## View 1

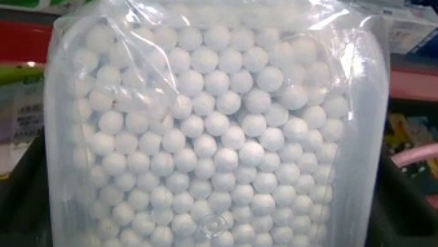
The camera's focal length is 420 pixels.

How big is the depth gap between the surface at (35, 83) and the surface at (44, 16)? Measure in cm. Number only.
36.5
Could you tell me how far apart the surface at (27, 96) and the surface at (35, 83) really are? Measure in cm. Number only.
3.0
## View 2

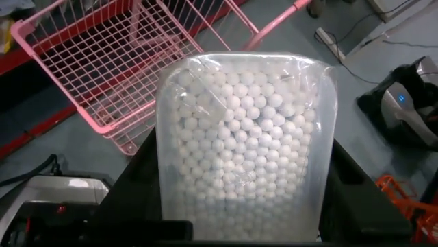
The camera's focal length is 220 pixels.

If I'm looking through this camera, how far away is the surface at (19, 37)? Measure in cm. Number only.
49.0
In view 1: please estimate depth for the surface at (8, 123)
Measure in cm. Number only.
66.7
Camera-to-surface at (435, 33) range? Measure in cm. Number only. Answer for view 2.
183.8
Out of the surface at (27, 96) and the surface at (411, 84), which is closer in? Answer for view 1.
surface at (411, 84)
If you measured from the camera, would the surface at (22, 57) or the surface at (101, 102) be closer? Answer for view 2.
surface at (22, 57)
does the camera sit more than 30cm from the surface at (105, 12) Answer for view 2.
yes
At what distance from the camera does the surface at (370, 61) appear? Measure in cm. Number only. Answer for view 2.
160.7
